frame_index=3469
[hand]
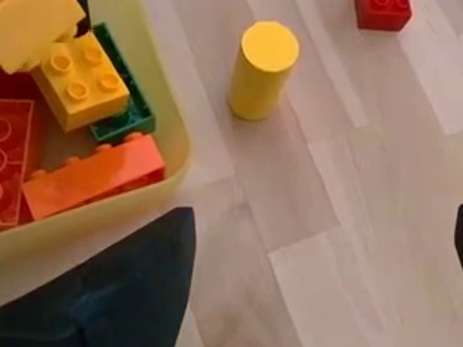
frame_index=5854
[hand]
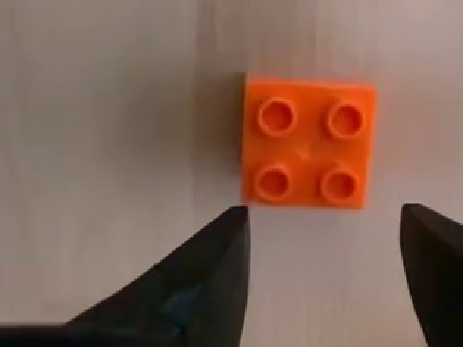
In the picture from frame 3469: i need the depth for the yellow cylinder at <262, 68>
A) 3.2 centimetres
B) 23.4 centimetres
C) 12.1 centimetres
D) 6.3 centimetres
B)
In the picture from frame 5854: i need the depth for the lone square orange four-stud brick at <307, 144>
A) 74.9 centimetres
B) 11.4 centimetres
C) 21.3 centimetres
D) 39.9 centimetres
B)
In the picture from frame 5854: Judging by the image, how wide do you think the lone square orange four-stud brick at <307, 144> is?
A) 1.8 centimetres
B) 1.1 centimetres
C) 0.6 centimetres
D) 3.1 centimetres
D)
